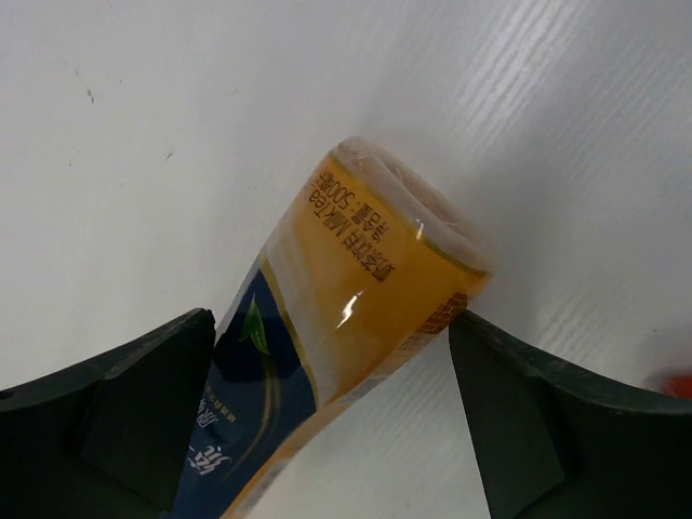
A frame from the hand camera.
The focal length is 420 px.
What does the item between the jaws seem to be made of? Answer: It seems to be made of plastic.
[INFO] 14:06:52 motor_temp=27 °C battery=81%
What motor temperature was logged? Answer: The logged motor temperature was 27 °C.
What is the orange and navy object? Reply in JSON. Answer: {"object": "milk tea bottle"}
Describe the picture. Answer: A milk tea bottle with an orange and navy label lies on a pale surface between two dark gripper fingers, with a bit of something red at the right edge.
What depth does the camera see the orange-labelled bottle at column 368, row 281 at? Answer: 10.8 centimetres
